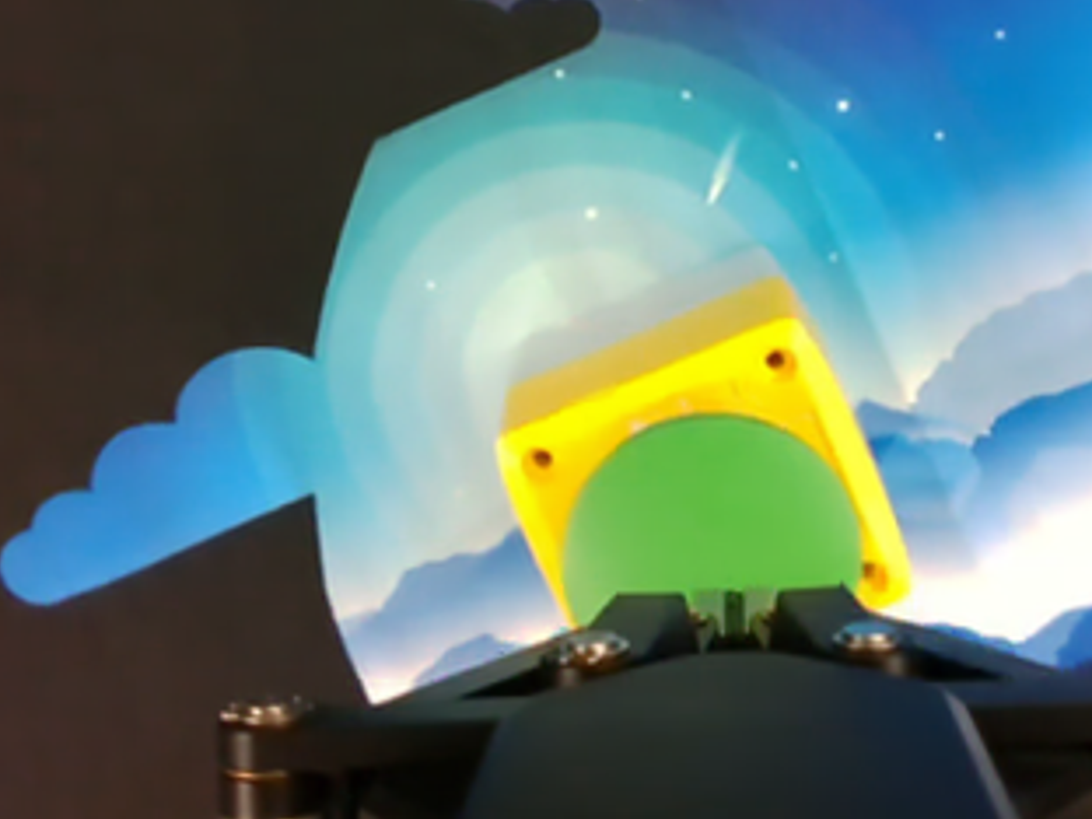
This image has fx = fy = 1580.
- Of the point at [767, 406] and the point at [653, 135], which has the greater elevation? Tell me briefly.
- The point at [767, 406] is higher.
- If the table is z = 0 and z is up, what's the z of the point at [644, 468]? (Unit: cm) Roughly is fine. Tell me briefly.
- It's 9 cm up.
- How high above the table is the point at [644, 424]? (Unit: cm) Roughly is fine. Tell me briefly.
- It's 7 cm up.
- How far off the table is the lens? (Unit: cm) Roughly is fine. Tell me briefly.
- The camera is at 37 cm.
